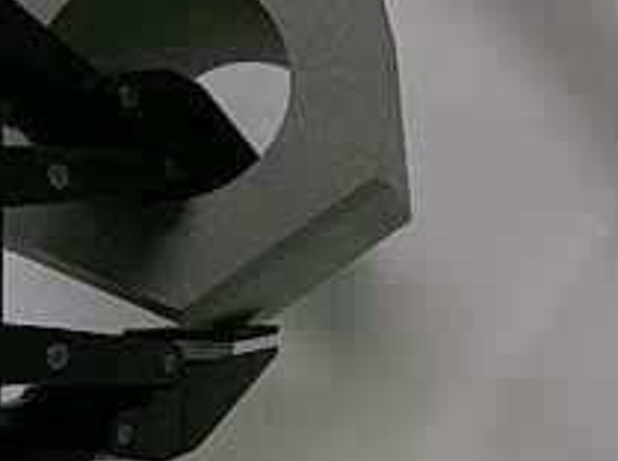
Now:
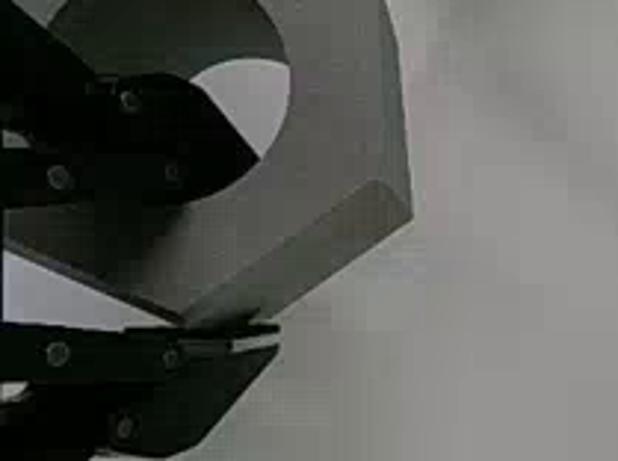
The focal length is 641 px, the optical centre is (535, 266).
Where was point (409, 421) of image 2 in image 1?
out of view
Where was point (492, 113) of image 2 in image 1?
out of view
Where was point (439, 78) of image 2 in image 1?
out of view
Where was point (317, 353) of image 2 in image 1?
out of view
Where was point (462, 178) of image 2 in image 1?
out of view
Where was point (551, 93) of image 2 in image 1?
out of view
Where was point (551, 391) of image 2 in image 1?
out of view
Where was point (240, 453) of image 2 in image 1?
out of view
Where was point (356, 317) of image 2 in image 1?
out of view
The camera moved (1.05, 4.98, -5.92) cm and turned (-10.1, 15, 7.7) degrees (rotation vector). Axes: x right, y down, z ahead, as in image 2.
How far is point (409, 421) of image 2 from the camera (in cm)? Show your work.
Same point in image 1: out of view, so can't triangulate
Depth ≈ 33.9 cm
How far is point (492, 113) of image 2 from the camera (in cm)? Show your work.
Same point in image 1: out of view, so can't triangulate
Depth ≈ 40.8 cm
